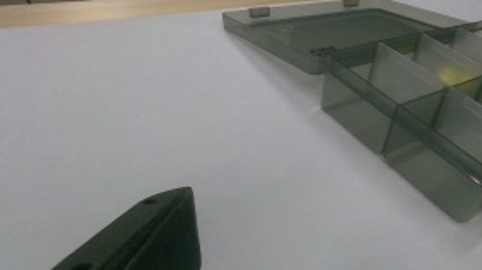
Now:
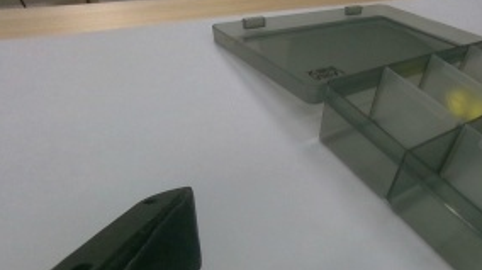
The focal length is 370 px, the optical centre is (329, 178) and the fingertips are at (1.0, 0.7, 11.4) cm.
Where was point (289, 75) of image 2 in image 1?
[293, 51]
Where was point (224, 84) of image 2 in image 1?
[233, 63]
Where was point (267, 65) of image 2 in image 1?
[273, 44]
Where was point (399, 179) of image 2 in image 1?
[393, 131]
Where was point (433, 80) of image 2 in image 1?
[424, 57]
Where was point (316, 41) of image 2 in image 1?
[317, 28]
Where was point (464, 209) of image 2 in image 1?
[448, 149]
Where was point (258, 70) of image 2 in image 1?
[265, 50]
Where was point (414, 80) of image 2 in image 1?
[407, 55]
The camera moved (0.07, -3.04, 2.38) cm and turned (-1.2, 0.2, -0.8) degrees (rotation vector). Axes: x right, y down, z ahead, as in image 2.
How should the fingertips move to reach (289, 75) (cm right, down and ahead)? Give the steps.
Match in image 1: (293, 51)
Lens distortion: small
Corrected for the turn = (293, 51) rotated by (1.2, -0.2, 0.8) degrees = (293, 42)
Shift in y = 42 − 75 = -33 px
Pixels from centre = 42 − 178 = -136 px
Depth = (focal length × move down − pixels from centre × move ahead) / shift = (370 × (-3.04) − (-136) × 2.38) / (-33) = (-1124.8 − (-323.68)) / (-33) = -801.12 / (-33) = 24.3 cm
Right of the camera = (x − centre x) × depth / focal length = (289 − 329) × 24.3 / 370 = -2.6 cm
Down from the camera = (y − centre y) × depth / focal length = (75 − 178) × 24.3 / 370 = -6.8 cm
Offset = (right, down, depth) − fingertips = (-2.6, -6.8, 24.3) − (1.0, 0.7, 11.4) = (-3.6, -7.5, 12.9) cm
Between the fingers? no
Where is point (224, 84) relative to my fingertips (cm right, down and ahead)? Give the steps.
Match in image 1: (233, 63)
Lens distortion: small
Corrected for the turn = (233, 63) rotated by (1.2, -0.2, 0.8) degrees = (233, 53)
Shift in y = 53 − 84 = -31 px
Pixels from centre = 53 − 178 = -125 px
Depth = (focal length × move down − pixels from centre × move ahead) / shift = (370 × (-3.04) − (-125) × 2.38) / (-31) = (-1124.8 − (-297.5)) / (-31) = -827.3 / (-31) = 26.7 cm
Right of the camera = (x − centre x) × depth / focal length = (224 − 329) × 26.7 / 370 = -7.6 cm
Down from the camera = (y − centre y) × depth / focal length = (84 − 178) × 26.7 / 370 = -6.8 cm
Offset = (right, down, depth) − fingertips = (-7.6, -6.8, 26.7) − (1.0, 0.7, 11.4) = (-8.6, -7.5, 15.3) cm
Between the fingers? no
